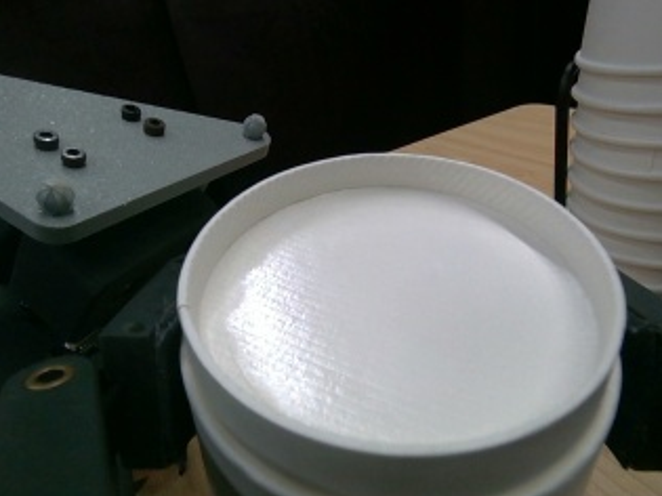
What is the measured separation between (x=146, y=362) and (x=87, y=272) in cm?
3.2

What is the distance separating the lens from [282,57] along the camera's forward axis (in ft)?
3.854

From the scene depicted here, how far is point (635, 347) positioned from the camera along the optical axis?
0.232 feet

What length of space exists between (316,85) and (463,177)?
1.226 m

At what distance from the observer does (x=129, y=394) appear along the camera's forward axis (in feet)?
0.223

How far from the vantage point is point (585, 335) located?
0.068 metres

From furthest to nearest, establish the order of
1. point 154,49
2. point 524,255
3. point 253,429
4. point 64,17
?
point 154,49 → point 64,17 → point 524,255 → point 253,429

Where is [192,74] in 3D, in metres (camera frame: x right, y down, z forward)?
(-0.333, -0.418, 1.105)

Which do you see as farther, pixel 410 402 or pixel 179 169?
pixel 179 169

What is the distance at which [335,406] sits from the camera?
0.207 feet

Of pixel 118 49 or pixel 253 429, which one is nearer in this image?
pixel 253 429

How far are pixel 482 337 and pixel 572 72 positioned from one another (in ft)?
0.682

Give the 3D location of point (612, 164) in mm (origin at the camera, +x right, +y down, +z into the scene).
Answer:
(130, -38, 206)

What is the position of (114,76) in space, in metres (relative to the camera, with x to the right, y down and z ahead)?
(-0.487, -0.387, 1.036)

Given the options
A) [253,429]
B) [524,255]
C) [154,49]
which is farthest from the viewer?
[154,49]

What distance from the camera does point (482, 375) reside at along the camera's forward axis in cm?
6.6

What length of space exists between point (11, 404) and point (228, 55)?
1187 millimetres

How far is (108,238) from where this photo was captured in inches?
3.71

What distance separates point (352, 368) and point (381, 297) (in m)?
0.014

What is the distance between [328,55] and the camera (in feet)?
4.007

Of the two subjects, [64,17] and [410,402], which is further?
[64,17]

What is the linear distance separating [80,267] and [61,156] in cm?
2.1

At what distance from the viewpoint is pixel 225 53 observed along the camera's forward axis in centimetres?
111.6
